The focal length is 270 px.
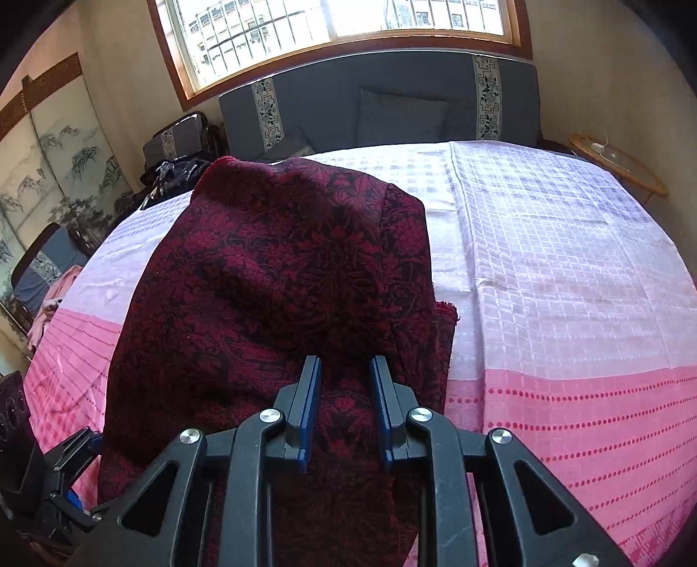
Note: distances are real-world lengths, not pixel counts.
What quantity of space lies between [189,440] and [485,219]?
0.991 ft

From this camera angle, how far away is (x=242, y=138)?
112.8 centimetres

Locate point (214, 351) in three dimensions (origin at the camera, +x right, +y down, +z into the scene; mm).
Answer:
(-63, 26, 115)

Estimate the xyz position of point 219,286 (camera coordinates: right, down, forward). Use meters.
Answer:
(-0.065, -0.005, 0.126)

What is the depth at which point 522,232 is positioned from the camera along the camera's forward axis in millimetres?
234

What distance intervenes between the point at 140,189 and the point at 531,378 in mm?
2295

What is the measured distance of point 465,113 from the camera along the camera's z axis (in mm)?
836

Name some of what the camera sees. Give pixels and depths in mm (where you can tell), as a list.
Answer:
- painted screen [52, 165]
- round wicker table [618, 165]
- grey padded headboard [392, 71]: 803 mm
- cloth [279, 271]: 127 mm
- window [348, 22]

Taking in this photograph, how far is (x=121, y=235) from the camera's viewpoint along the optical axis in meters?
0.521

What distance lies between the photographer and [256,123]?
1.072 meters

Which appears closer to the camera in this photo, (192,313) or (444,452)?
(444,452)

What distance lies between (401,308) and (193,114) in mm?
1683

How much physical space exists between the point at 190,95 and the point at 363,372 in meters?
1.880

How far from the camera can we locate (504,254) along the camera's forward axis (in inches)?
8.63

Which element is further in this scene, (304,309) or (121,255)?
(121,255)

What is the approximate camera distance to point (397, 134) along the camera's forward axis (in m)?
0.902

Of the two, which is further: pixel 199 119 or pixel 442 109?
pixel 199 119

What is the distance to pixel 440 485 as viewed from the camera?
1.93 inches
